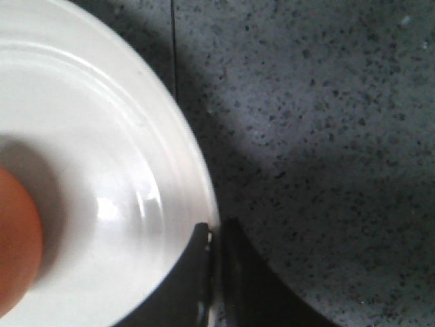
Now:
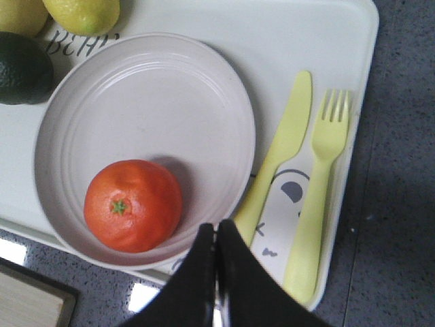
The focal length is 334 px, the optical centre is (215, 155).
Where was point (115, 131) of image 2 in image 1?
out of view
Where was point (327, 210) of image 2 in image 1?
out of view
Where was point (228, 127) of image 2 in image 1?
out of view
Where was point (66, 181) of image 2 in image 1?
out of view
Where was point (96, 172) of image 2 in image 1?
out of view
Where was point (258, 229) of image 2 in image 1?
out of view
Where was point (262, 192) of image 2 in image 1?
out of view
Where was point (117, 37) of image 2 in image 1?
out of view
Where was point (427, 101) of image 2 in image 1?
out of view
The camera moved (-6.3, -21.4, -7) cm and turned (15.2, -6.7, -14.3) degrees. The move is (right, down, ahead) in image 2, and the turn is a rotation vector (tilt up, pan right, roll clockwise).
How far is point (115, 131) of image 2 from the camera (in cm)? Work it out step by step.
Match in image 1: out of view, so can't triangulate
Estimated depth ≈ 31.3 cm
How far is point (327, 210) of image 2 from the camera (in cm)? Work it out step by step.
Match in image 1: out of view, so can't triangulate
Estimated depth ≈ 24.4 cm
